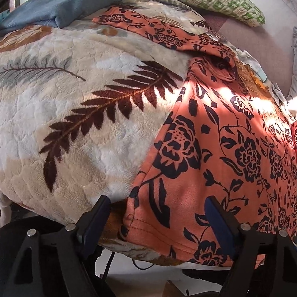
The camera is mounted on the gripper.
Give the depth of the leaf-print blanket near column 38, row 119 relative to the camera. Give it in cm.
around 11.8 cm
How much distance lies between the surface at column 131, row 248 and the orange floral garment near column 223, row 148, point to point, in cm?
around 17.1 cm
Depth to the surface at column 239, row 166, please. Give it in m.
around 0.182 m
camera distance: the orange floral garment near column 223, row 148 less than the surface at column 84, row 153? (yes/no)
no
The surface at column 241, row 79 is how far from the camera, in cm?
around 31.0 cm
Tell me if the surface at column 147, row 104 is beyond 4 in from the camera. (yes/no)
yes
